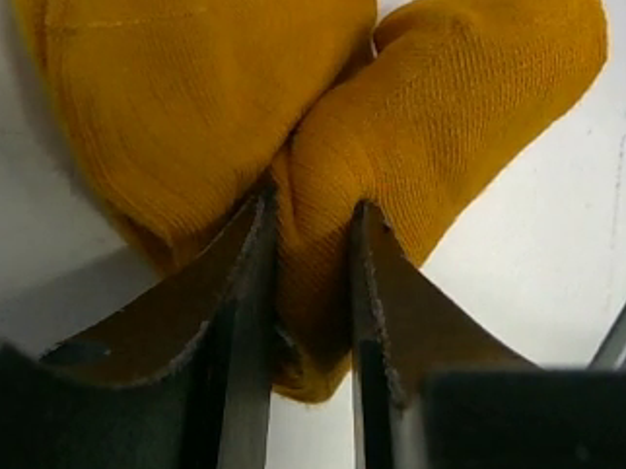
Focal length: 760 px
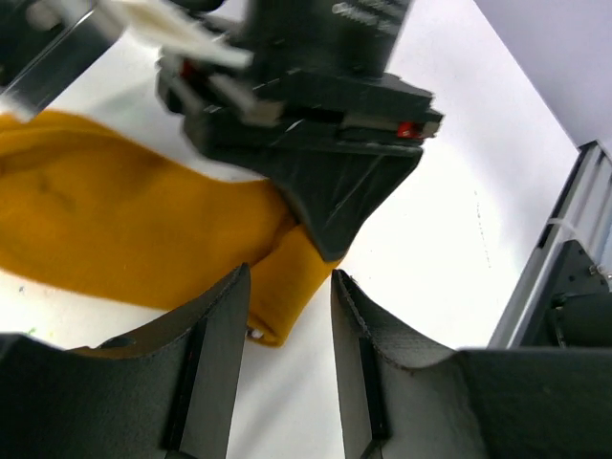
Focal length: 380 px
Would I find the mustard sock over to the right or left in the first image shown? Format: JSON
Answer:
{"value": "right"}
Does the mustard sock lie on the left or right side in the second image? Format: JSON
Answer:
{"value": "left"}
